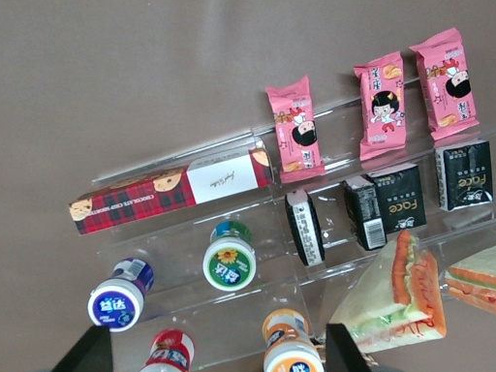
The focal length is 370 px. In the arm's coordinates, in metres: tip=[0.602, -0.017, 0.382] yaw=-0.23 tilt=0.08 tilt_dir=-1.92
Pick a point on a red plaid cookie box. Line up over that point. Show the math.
Red plaid cookie box: pixel (229, 172)
Going straight down, the gripper lands at: (240, 195)
Offset right in the picture: about -0.011 m
Offset up in the picture: about 0.026 m
Picture right, in the arm's axes = (cos(yaw), sin(yaw)) = (cos(-0.23), sin(-0.23)) = (0.974, -0.228)
Picture up, in the arm's axes = (-sin(yaw), cos(yaw)) = (0.228, 0.974)
Move = offset right * picture right + offset up * picture up = -0.011 * (0.974, -0.228) + 0.026 * (0.228, 0.974) = (-0.005, 0.028) m
Goal = tip + move = (0.602, -0.017) + (-0.005, 0.028) = (0.597, 0.011) m
Length of the move = sqrt((-0.005)^2 + 0.028^2) = 0.028 m
Lined up before moving (within 0.02 m)? 0.028 >= 0.02, so no
